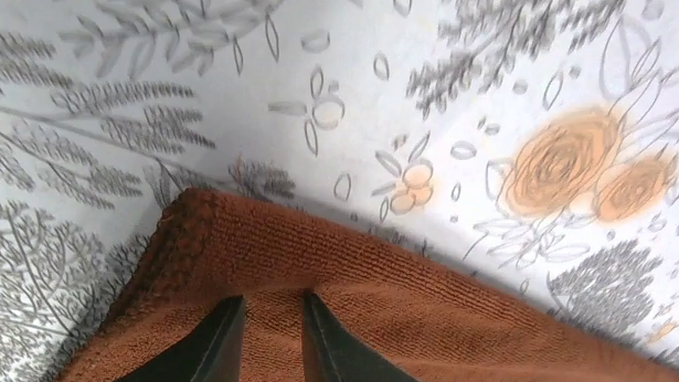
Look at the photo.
<question>how far the brown cloth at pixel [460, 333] from gripper fingers
Answer in cm. Digits only.</question>
<answer>8.5</answer>
